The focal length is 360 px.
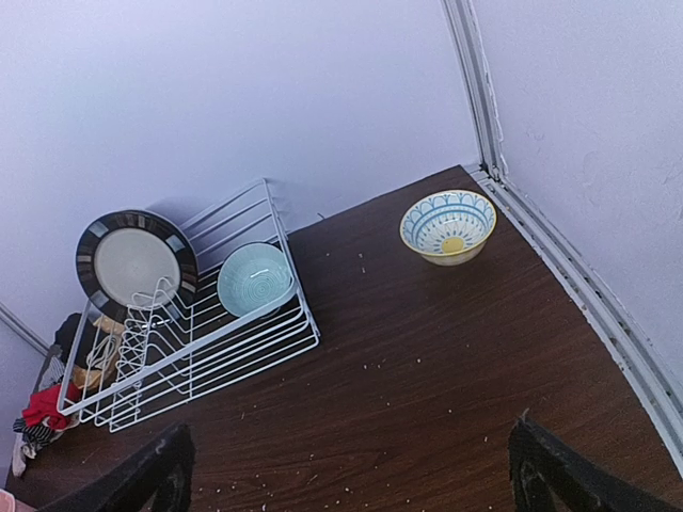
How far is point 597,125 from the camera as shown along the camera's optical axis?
30.1 centimetres

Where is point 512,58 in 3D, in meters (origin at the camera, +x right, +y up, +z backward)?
(0.223, 0.263, -0.403)

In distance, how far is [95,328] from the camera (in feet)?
2.11

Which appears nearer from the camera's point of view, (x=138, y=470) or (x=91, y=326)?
(x=138, y=470)

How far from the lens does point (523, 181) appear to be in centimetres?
54.2

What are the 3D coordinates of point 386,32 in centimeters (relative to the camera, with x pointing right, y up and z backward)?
(6.0, 33.0, -46.9)

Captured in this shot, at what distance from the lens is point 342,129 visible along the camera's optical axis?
0.55 meters

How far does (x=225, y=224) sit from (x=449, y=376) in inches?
17.76

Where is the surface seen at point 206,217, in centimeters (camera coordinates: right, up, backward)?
(-24.6, 6.5, -60.2)

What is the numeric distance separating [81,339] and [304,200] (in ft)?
1.75

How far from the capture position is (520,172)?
1.768ft

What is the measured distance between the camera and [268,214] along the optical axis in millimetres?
617

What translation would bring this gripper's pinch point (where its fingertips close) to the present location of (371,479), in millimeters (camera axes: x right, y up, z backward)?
(23, -162, -210)

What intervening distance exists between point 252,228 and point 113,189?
26.8 cm

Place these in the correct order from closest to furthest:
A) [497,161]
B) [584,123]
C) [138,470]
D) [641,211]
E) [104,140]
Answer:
[138,470]
[641,211]
[584,123]
[104,140]
[497,161]

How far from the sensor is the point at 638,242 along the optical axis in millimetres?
293

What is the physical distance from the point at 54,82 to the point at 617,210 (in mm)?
814

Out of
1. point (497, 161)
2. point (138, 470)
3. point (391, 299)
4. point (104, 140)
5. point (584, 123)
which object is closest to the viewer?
point (138, 470)

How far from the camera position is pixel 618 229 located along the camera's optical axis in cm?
32.7

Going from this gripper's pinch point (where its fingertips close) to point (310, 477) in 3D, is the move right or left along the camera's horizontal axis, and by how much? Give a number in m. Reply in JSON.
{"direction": "left", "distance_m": 0.039}

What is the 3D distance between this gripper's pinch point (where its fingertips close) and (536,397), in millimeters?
286

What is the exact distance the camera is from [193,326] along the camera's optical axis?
21.33 inches

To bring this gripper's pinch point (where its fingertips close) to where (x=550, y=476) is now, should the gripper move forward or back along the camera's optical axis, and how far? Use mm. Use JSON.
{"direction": "back", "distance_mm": 25}

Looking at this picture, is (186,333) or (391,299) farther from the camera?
(186,333)

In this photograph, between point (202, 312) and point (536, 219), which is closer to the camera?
point (536, 219)

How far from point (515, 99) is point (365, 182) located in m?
0.29

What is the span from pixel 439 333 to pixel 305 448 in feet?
0.64
